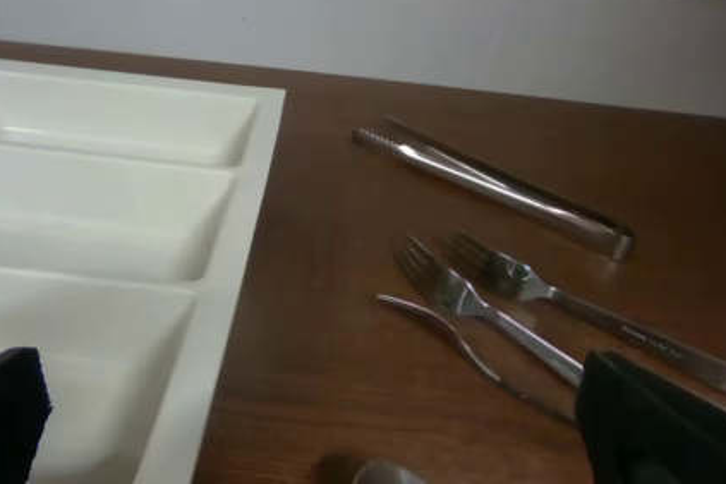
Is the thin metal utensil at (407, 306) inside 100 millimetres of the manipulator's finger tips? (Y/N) N
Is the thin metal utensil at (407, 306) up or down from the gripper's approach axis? down
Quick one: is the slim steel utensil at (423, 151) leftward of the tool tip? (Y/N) N
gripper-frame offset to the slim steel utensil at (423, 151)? 96 millimetres right / 107 millimetres down / 363 millimetres forward
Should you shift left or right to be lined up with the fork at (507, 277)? right
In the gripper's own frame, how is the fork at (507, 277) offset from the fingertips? 123 millimetres right / 130 millimetres down / 214 millimetres forward
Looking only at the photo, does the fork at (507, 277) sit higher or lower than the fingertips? higher
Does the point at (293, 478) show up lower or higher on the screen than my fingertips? lower
